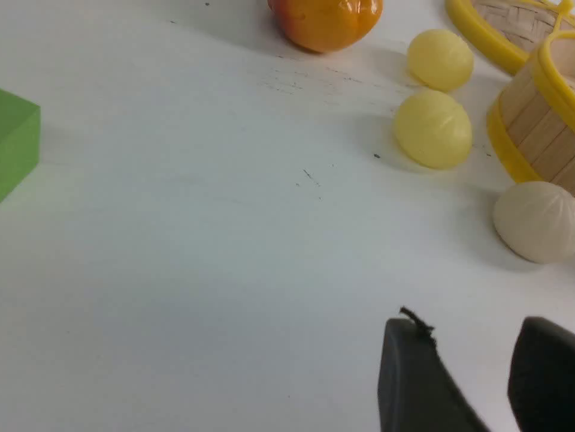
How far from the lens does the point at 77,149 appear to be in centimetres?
26.5

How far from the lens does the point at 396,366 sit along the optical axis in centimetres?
10.0

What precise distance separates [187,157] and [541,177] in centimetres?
24.5

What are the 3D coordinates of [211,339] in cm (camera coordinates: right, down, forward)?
(-3.1, 5.1, 22.1)

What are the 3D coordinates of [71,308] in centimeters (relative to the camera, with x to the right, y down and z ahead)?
(-8.5, 3.6, 20.8)

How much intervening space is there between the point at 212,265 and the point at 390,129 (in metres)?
0.191

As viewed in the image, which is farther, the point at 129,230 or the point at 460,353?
the point at 460,353

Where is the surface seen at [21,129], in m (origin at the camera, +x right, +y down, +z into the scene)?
(-0.109, -0.036, 0.218)

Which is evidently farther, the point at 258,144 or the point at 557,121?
the point at 557,121

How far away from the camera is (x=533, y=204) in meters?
0.319

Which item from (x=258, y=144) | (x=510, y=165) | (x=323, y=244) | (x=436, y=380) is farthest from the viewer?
(x=510, y=165)

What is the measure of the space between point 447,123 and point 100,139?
0.688ft

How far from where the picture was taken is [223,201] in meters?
0.276

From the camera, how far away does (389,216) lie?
316 mm

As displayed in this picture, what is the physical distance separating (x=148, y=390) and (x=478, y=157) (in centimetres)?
29.6

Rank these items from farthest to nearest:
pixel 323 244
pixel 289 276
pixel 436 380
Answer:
pixel 323 244, pixel 289 276, pixel 436 380

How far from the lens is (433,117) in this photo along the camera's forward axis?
347 mm

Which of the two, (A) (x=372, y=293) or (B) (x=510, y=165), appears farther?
(B) (x=510, y=165)

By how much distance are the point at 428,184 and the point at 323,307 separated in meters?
0.138

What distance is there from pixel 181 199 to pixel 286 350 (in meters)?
0.091

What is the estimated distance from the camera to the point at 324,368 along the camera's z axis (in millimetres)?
232

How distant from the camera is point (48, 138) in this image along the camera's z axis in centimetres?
26.3

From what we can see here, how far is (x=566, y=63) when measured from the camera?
0.476 metres
